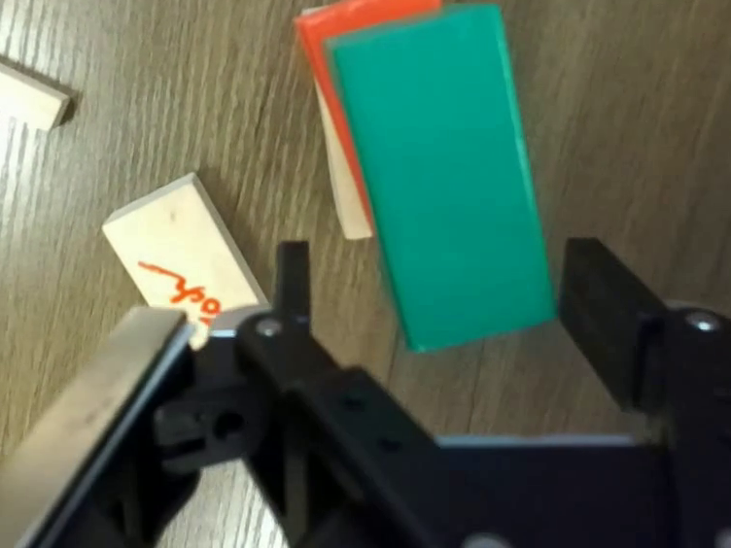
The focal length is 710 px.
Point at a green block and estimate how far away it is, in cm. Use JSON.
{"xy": [452, 78], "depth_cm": 13.0}
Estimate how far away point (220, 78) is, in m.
0.205
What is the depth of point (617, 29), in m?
0.210
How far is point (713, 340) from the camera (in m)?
0.106
